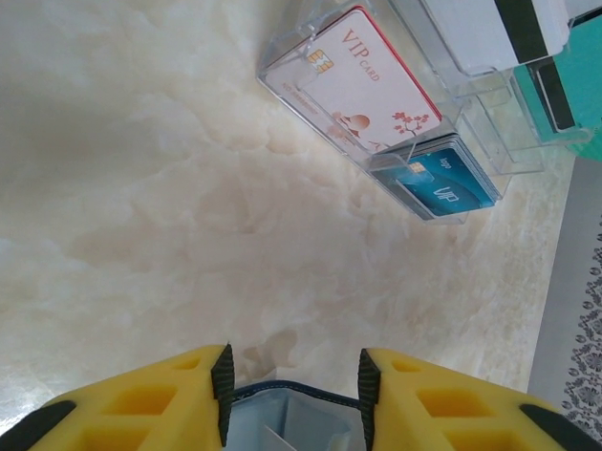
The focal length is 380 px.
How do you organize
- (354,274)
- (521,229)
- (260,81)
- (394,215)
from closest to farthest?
(260,81)
(354,274)
(394,215)
(521,229)

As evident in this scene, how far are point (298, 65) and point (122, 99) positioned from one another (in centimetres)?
8.1

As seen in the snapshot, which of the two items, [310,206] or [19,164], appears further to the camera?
[310,206]

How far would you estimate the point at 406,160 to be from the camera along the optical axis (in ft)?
0.763

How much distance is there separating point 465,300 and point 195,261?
1.049 ft

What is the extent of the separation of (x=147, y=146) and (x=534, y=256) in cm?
56.4

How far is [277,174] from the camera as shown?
0.662 feet

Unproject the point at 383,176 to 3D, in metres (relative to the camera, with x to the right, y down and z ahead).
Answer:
(0.056, -0.034, 0.258)

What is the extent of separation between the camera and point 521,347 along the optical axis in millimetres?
566

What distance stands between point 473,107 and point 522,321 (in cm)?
43.6

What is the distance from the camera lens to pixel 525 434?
0.183 feet

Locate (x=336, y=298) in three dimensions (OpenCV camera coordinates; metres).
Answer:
(0.024, 0.049, 0.251)

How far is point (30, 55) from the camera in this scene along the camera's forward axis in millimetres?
123

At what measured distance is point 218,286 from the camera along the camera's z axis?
187mm

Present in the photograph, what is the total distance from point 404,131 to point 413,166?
0.032 m

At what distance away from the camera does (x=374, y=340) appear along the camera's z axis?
0.289 metres

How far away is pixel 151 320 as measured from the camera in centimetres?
16.6

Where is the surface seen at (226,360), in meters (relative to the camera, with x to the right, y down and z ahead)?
(-0.017, 0.031, 0.086)

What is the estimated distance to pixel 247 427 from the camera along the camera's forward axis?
20.7cm

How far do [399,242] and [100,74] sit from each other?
0.748 ft

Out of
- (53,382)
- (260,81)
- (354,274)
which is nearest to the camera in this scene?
(53,382)

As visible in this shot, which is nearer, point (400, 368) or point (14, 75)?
point (400, 368)
